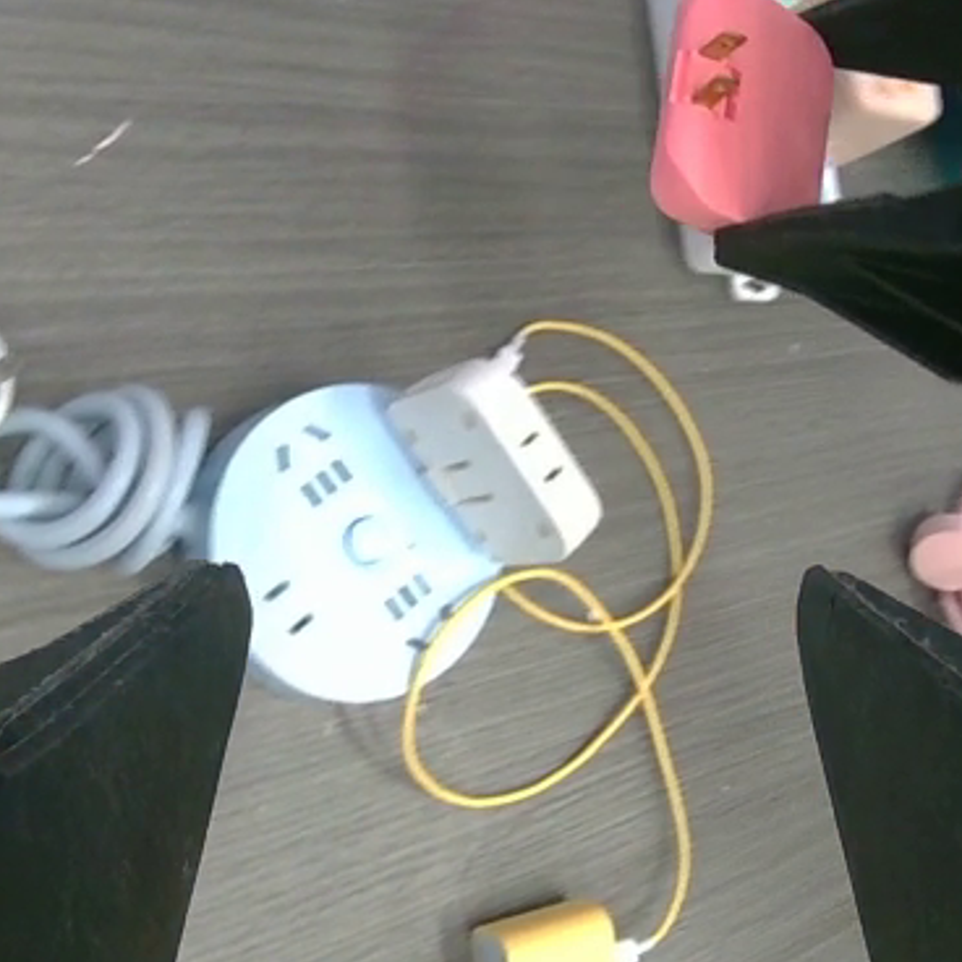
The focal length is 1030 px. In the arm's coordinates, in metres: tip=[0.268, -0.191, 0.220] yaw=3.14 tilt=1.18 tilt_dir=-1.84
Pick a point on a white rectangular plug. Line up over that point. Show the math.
White rectangular plug: at (484, 443)
Going straight down, the gripper lands at: (170, 645)
Offset right in the image ≈ 0.064 m
Offset up in the image ≈ 0.055 m
Image right, in the arm's axes = (cos(yaw), sin(yaw)) = (cos(3.14), sin(3.14)) = (-1.000, 0.002)
Image up, in the arm's axes = (-sin(yaw), cos(yaw)) = (-0.002, -1.000)
Move = offset right × image right + offset up × image up = 0.064 × (-1.000, 0.002) + 0.055 × (-0.002, -1.000) = (-0.064, -0.055) m
Goal = tip + move = (0.268, -0.191) + (-0.064, -0.055) = (0.204, -0.246) m
Length of the move = √((-0.064)² + (-0.055)²) = 0.084 m
Lined up before the move (within 0.02 m)? 0.084 ≥ 0.02, so no
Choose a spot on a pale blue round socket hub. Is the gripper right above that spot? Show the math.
Pale blue round socket hub: at (312, 495)
Going straight down, the gripper lands at: (170, 645)
Offset right in the image ≈ 0.031 m
Offset up in the image ≈ 0.044 m
Image right, in the arm's axes = (cos(yaw), sin(yaw)) = (cos(3.14), sin(3.14)) = (-1.000, 0.002)
Image up, in the arm's axes = (-sin(yaw), cos(yaw)) = (-0.002, -1.000)
Move = offset right × image right + offset up × image up = 0.031 × (-1.000, 0.002) + 0.044 × (-0.002, -1.000) = (-0.031, -0.044) m
Goal = tip + move = (0.268, -0.191) + (-0.031, -0.044) = (0.237, -0.235) m
Length of the move = √((-0.031)² + (-0.044)²) = 0.054 m
Lined up (within 0.02 m)? 0.054 ≥ 0.02, so no
